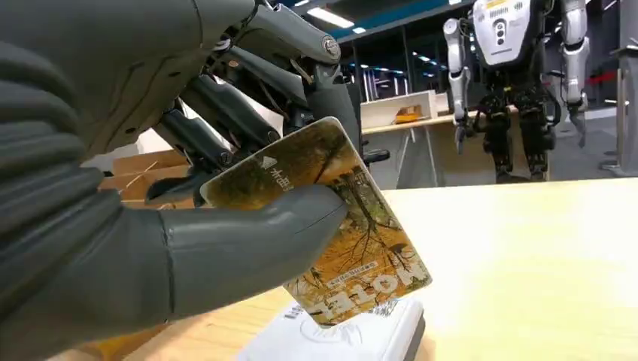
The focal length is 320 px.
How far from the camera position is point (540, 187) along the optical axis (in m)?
0.443

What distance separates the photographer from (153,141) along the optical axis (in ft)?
1.906
